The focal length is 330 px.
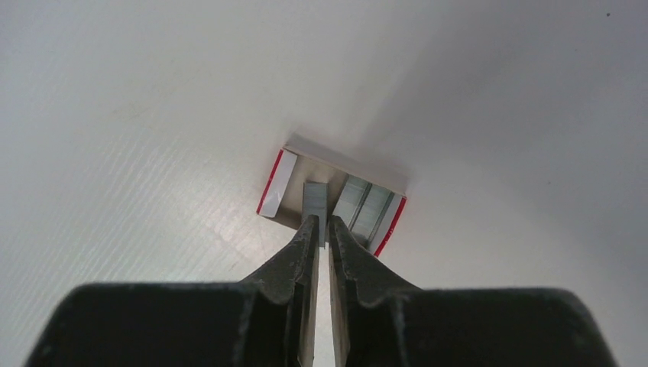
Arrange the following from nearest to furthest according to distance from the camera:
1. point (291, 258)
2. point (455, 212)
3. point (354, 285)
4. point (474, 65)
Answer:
point (354, 285)
point (291, 258)
point (474, 65)
point (455, 212)

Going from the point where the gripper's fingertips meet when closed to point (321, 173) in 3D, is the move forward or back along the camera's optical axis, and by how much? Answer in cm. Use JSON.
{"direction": "forward", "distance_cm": 2.1}

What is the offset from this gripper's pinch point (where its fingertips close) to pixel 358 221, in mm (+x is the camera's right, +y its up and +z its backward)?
(19, -3, -23)

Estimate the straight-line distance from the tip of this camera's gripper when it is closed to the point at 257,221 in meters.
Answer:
0.048

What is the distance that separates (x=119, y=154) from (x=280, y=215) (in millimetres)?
92

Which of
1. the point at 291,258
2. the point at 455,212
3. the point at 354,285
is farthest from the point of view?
the point at 455,212

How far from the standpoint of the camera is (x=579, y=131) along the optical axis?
15.9 cm

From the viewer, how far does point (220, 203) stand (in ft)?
0.586

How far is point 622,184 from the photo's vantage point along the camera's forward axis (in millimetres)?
165

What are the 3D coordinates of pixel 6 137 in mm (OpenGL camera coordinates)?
(-171, 25, -174)

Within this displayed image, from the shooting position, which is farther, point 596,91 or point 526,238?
point 526,238

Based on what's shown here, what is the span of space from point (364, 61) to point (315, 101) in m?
0.029

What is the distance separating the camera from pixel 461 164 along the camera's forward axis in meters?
0.166

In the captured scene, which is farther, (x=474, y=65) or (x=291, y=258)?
(x=474, y=65)

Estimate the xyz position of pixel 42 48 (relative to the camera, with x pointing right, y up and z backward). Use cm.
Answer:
(-14.0, 6.6, -15.9)

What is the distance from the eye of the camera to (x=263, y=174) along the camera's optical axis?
0.173 meters

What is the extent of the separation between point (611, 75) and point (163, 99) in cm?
21.5

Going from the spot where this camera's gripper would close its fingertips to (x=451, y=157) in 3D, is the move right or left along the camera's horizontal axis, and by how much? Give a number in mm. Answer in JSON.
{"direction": "right", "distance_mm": 65}

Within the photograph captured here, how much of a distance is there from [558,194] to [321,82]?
0.441 ft

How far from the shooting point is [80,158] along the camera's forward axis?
0.175 m

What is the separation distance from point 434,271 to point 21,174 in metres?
0.236

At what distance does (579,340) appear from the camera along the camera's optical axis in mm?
31

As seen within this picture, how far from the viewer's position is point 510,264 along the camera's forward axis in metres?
0.181

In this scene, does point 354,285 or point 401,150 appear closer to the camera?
point 354,285

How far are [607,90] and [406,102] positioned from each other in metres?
0.094

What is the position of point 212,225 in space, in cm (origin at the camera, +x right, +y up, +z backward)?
(-6.4, -2.3, -18.3)

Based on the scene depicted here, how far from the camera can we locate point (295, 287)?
0.237ft
